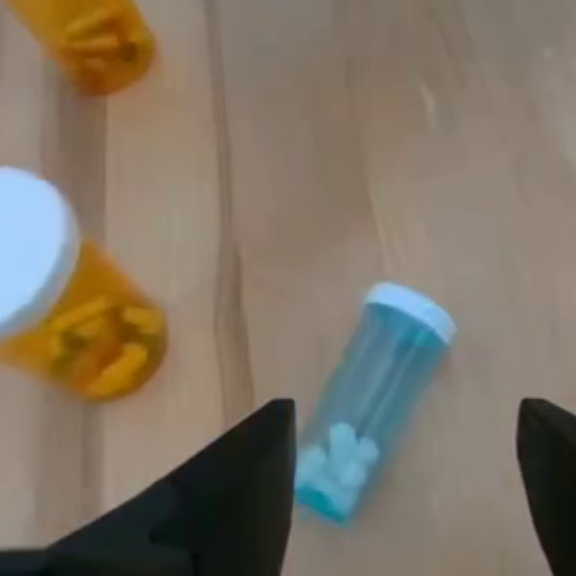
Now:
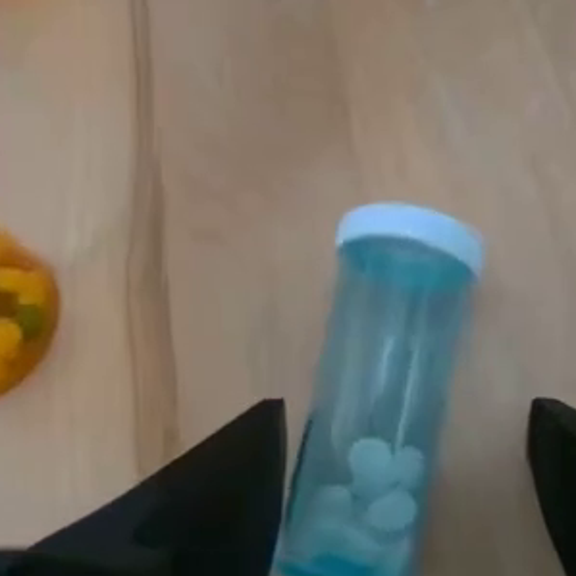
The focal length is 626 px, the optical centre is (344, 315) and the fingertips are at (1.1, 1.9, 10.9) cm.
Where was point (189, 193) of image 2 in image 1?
[260, 259]
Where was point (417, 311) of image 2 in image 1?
[405, 355]
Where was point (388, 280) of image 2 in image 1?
[392, 332]
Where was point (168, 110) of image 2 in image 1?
[244, 198]
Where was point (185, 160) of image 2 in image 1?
[257, 235]
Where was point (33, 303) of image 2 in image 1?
[153, 333]
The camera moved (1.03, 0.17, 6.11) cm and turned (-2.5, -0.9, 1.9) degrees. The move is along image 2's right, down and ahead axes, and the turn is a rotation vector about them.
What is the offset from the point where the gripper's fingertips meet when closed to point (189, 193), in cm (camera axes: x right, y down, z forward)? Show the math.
Same point in image 1: (260, 259)
Lens distortion: small
Without the rotation = (260, 259) rotated by (2.5, 0.9, -1.9) degrees = (267, 234)
Shift in x = 267 - 189 = 78 px
Pixels from centre = 267 - 344 = -77 px
Depth = (focal length * move right - pixels from centre * move ahead) / shift = (626 * 1.03 - (-77) * 6.11) / 78 = (644.78 - (-470.47)) / 78 = 1115.25 / 78 = 14.3 cm
Right of the camera = (x - centre x) * depth / focal length = (189 - 344) * 14.3 / 626 = -3.5 cm
Down from the camera = (y - centre y) * depth / focal length = (193 - 315) * 14.3 / 626 = -2.8 cm
From the fingertips = (right, down, depth) - fingertips = (-3.5, -2.8, 14.3) - (1.1, 1.9, 10.9) = (-4.6, -4.7, 3.4) cm
Between the fingers? no
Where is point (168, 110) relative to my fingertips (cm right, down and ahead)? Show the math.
Same point in image 1: (244, 198)
Lens distortion: small
Without the rotation = (244, 198) rotated by (2.5, 0.9, -1.9) degrees = (249, 173)
Shift in x = 249 - 168 = 81 px
Pixels from centre = 249 - 344 = -95 px
Depth = (focal length * move right - pixels from centre * move ahead) / shift = (626 * 1.03 - (-95) * 6.11) / 81 = (644.78 - (-580.45)) / 81 = 1225.23 / 81 = 15.1 cm
Right of the camera = (x - centre x) * depth / focal length = (168 - 344) * 15.1 / 626 = -4.2 cm
Down from the camera = (y - centre y) * depth / focal length = (110 - 315) * 15.1 / 626 = -4.9 cm
From the fingertips = (right, down, depth) - fingertips = (-4.2, -4.9, 15.1) - (1.1, 1.9, 10.9) = (-5.3, -6.8, 4.2) cm
Between the fingers? no
